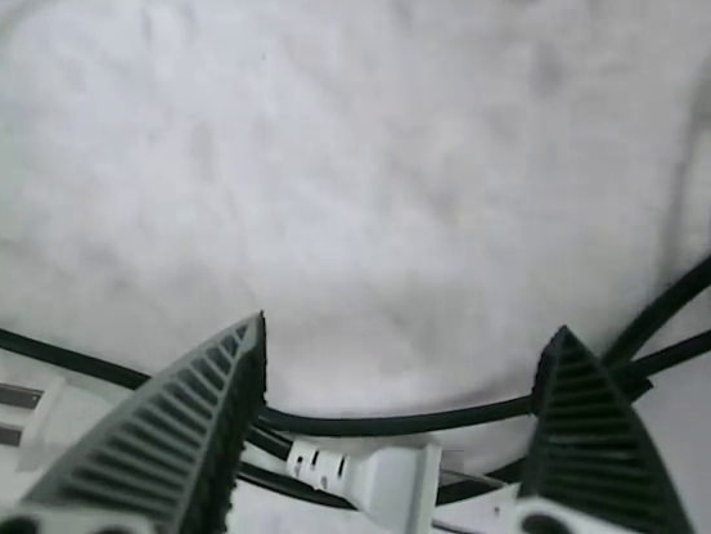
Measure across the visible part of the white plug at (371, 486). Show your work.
True span ≈ 3.1 cm
Endpoints: (312, 485), (437, 489)
Span in the image = sqrt((437 - 312)^2 + (489 - 485)^2) = 125 px
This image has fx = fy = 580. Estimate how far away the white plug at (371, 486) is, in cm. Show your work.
Depth = focal length * true span / span in the image = 580 * 3.1 / 125 = 14.4 cm
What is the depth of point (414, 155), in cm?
13.8
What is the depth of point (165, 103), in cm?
14.2
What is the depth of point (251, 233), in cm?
14.5
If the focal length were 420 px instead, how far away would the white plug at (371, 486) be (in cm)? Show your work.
Depth = focal length * true span / span in the image = 420 * 3.1 / 125 = 10.4 cm
